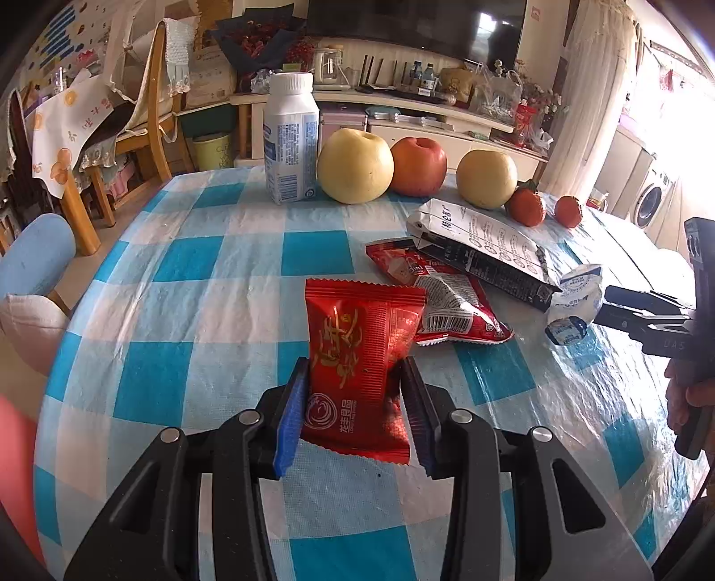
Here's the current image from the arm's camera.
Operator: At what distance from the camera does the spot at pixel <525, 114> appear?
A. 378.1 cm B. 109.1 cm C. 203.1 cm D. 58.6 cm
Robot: B
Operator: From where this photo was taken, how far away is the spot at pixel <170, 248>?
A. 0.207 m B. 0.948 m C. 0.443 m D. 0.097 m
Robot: A
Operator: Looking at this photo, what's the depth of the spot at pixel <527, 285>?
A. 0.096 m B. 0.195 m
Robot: B
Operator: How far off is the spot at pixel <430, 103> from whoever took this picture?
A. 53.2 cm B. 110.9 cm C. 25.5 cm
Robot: B
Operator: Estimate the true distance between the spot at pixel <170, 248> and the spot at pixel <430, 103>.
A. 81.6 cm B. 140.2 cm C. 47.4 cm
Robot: B
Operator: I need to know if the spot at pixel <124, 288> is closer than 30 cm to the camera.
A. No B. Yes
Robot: B
